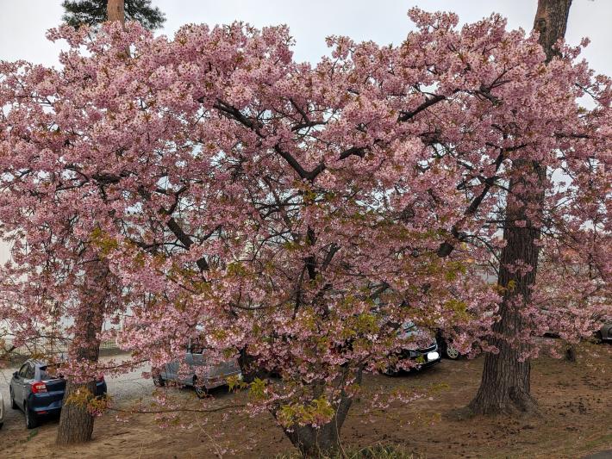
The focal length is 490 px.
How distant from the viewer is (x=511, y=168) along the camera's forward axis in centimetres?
736

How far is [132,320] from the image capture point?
5016 mm

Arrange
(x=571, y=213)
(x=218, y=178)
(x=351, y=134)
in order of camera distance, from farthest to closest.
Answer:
(x=571, y=213)
(x=218, y=178)
(x=351, y=134)

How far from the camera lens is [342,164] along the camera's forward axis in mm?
5570

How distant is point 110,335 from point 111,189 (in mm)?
1890

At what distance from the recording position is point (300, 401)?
5.32 m

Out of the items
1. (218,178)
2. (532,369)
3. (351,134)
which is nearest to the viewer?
(351,134)

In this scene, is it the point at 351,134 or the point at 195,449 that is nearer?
the point at 351,134

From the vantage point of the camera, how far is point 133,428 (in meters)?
10.4

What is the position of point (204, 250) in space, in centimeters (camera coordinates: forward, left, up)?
(558, 116, -24)

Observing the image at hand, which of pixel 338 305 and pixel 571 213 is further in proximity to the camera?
pixel 571 213

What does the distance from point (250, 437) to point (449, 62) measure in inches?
273

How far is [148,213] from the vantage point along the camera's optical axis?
612cm

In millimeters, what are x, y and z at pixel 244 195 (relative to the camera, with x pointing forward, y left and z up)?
(6645, 837, 468)

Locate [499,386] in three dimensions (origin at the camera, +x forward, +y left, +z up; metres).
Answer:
(8.48, -3.36, -2.72)

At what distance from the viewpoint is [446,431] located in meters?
8.14

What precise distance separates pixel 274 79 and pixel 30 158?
293 cm

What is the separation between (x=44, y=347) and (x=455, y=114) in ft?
25.1

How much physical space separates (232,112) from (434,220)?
290 cm

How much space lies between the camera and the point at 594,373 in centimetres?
1138

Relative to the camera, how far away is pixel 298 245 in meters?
5.63

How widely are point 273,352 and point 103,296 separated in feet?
9.87

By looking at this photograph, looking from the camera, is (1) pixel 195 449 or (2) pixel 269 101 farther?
(1) pixel 195 449
